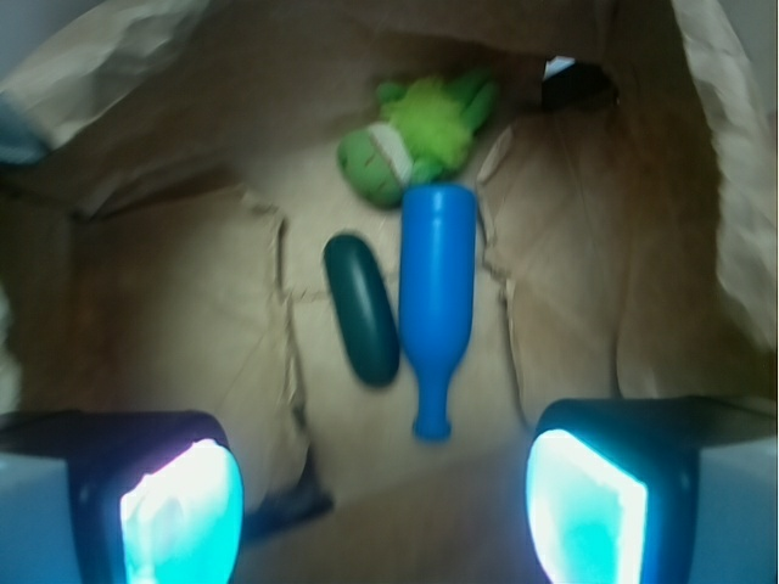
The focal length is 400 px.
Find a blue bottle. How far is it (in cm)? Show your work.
Position in the image: (440, 212)
Endpoints: (432, 441), (440, 184)
Apparent size = sqrt((440 - 432)^2 + (441 - 184)^2) = 257 px
Actual size: about 11.3 cm
Distance = focal length * actual size / apparent size = 400 * 11.3 / 257 = 17.6 cm
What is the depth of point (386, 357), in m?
0.181
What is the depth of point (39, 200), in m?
0.149
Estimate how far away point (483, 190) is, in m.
0.190
